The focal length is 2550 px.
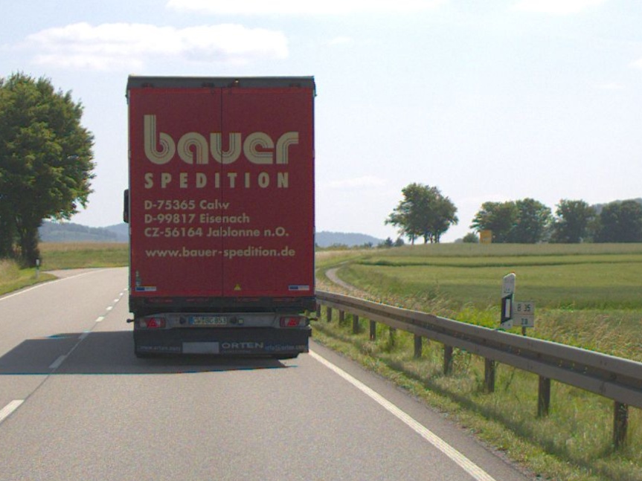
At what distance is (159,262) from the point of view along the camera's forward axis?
36219 mm

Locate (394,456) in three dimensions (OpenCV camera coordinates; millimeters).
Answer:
(562, 1633, 19401)

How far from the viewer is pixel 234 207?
33.9 m

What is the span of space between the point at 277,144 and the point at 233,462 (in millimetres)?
15441

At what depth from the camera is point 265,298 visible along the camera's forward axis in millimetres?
33755

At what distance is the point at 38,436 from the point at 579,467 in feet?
17.6

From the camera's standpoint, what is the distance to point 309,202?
33.9 m

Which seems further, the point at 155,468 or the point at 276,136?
the point at 276,136

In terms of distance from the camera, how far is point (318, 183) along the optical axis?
33.9 metres

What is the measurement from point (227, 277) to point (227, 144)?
1.76 m

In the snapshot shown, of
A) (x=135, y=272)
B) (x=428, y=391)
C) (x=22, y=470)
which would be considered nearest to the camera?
(x=22, y=470)

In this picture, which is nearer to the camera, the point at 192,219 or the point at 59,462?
the point at 59,462

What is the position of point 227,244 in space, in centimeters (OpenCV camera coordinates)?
(-124, 4, 3388)

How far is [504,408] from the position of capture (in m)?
24.4

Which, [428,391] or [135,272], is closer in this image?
[428,391]

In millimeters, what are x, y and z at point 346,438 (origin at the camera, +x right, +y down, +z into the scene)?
(212, 1652, 21360)

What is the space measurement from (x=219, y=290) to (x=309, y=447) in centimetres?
1352

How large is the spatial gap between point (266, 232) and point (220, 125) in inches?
61.0

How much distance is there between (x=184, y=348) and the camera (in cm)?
3385

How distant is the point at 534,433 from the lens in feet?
70.2

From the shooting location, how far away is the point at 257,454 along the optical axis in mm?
19445

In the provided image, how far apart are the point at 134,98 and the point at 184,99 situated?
70 centimetres

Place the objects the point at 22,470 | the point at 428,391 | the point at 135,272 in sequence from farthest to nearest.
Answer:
1. the point at 135,272
2. the point at 428,391
3. the point at 22,470
